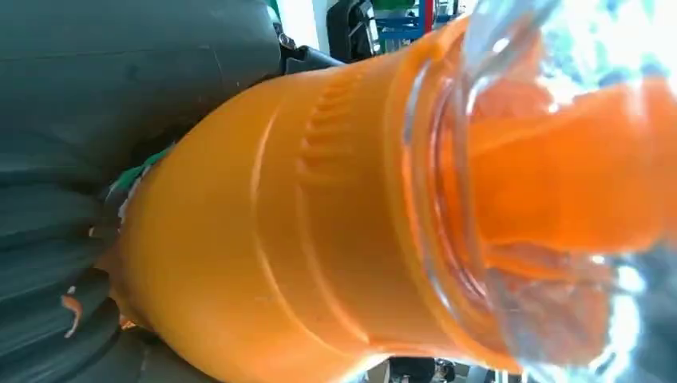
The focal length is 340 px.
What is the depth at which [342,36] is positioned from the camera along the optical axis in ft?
2.92

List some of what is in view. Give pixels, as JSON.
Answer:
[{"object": "bottle", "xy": [319, 215]}]
